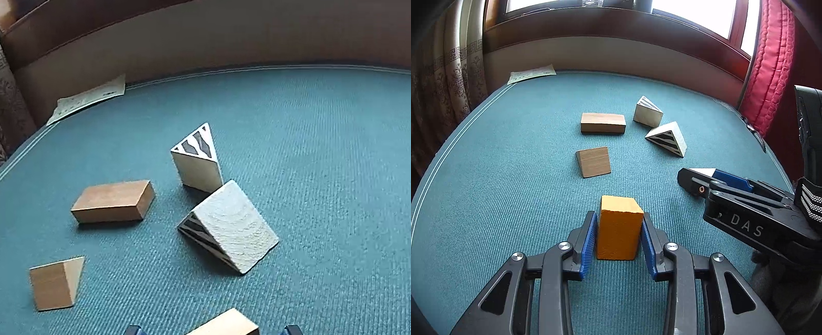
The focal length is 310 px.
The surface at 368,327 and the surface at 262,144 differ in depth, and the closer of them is the surface at 368,327.
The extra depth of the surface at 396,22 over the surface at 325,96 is 2.2 inches.
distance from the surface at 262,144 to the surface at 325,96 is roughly 4.7 inches
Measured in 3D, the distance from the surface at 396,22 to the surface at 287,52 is 7.2 inches.
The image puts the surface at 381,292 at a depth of 4.7 inches.
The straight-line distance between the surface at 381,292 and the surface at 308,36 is 16.3 inches.
